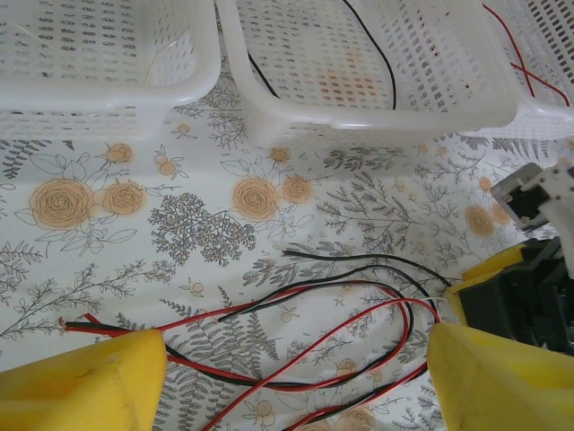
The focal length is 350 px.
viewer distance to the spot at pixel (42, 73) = 0.278 metres
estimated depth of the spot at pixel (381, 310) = 0.311 metres
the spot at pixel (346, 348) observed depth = 0.288 metres
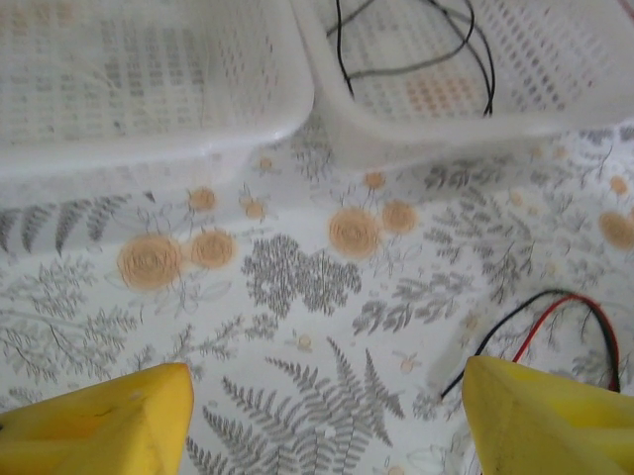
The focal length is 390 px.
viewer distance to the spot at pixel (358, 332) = 0.268 metres
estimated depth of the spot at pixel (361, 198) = 0.312 metres
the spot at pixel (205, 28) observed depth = 0.337 metres
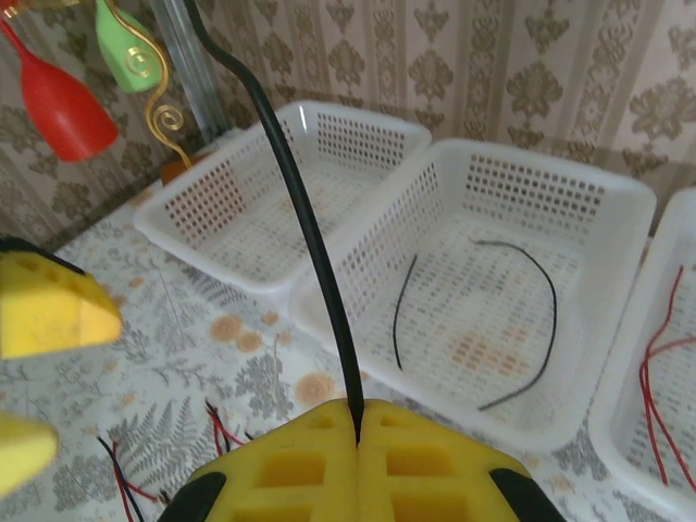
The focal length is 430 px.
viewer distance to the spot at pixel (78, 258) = 0.651 metres
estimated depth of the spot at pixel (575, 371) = 0.340 metres
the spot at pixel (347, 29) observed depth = 0.612 metres
